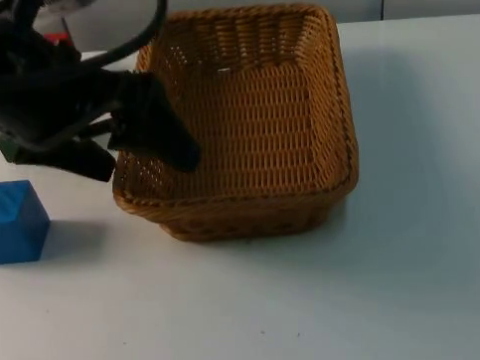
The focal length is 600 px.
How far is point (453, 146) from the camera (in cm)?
58.4
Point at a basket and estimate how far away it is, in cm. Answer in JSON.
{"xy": [249, 211], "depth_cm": 46.6}
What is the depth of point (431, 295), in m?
0.472
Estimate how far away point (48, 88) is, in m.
0.355
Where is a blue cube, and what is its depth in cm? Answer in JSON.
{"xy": [10, 222], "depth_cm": 48.6}
